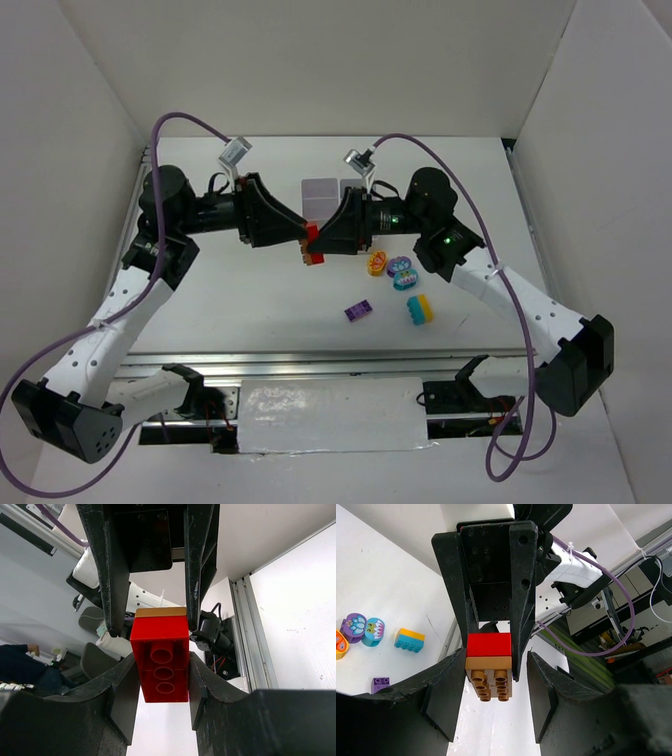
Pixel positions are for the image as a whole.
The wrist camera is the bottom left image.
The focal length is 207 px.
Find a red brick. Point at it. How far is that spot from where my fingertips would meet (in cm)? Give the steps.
Where the fingertips would meet: at (164, 654), depth ≈ 14.9 cm
Red brick: at (162, 661), depth ≈ 11.6 cm
Forward = object depth - fingertip depth = 11.6 - 14.9 = -3.3 cm
Right of the fingertips ≈ 0.0 cm
Down from the fingertips ≈ 0.0 cm
Distance = √(forward² + right² + down²) = √((-3.3)² + 0.0² + 0.0²) = 3.3 cm
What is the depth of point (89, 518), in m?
0.122
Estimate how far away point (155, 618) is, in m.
0.122
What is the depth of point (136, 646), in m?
0.114
